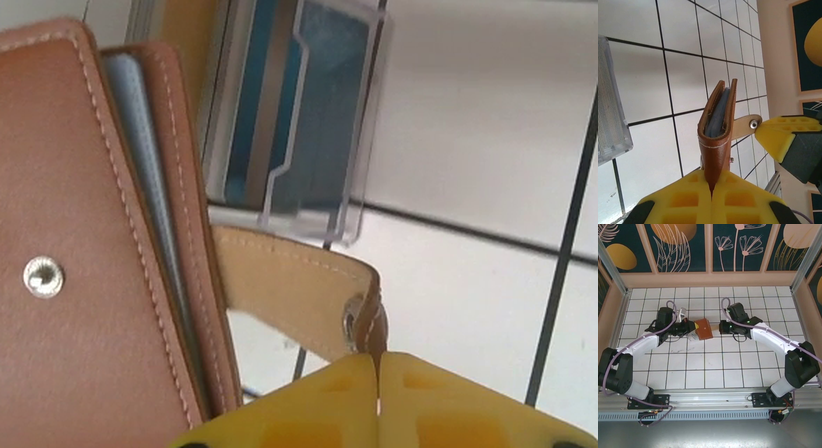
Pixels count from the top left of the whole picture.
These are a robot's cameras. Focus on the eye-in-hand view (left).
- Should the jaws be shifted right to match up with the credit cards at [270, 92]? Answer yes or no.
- No
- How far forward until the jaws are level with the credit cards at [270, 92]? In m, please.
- About 0.139 m
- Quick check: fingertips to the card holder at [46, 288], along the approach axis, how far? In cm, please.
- About 2.9 cm
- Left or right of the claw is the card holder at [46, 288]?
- Left
